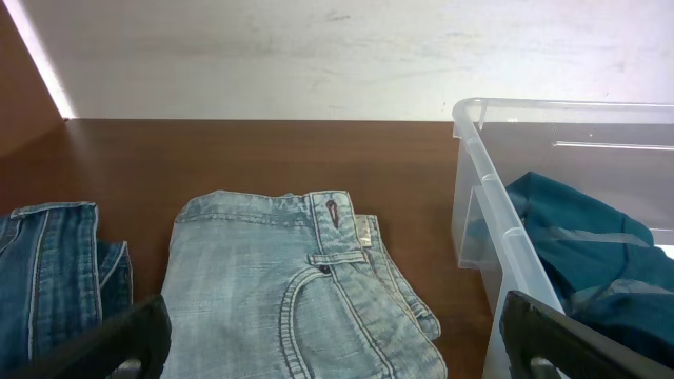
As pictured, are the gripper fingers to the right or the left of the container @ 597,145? Left
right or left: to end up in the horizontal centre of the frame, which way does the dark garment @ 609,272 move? Left
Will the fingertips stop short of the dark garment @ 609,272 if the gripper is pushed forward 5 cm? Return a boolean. True
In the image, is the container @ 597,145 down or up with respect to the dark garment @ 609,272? Up
